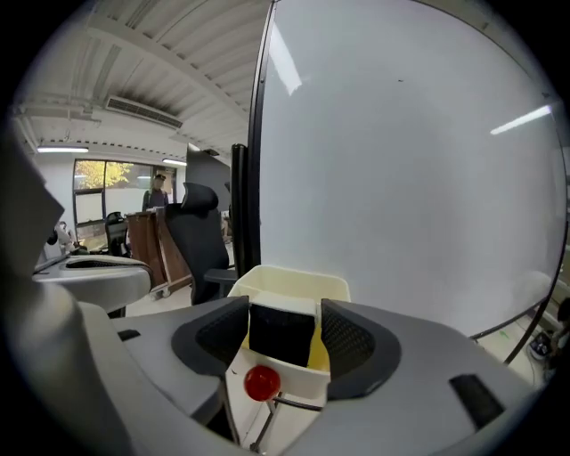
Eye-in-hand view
Which one is farther, camera-wise: the dark eraser at pixel (281, 334) or the spot at pixel (334, 255)? Answer in a sentence. -> The spot at pixel (334, 255) lies farther out.
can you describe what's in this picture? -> a gripper's wrist camera looks out at a big whiteboard, with a pale bin and a red ball in front and an office with a black chair and windows off to the left.
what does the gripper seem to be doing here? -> holding a dark block near a whiteboard
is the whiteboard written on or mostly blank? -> mostly blank
